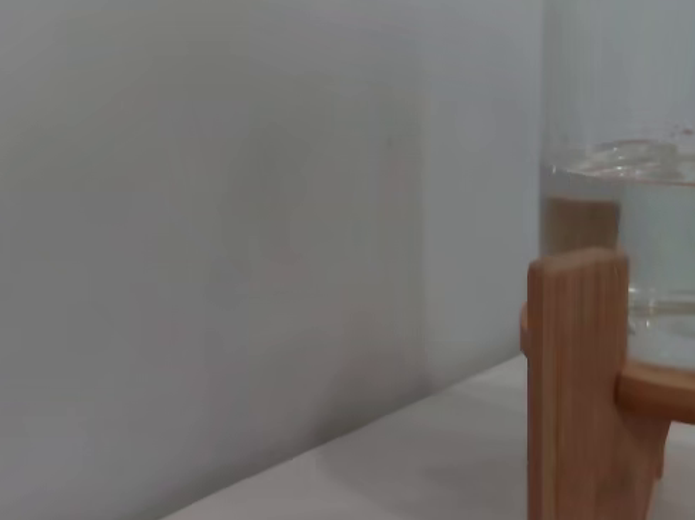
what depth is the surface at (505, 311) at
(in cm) Approximately 57.4 cm.
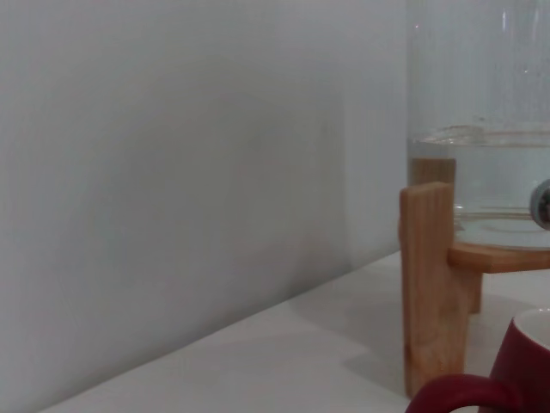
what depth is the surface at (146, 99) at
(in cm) Approximately 37.9 cm.
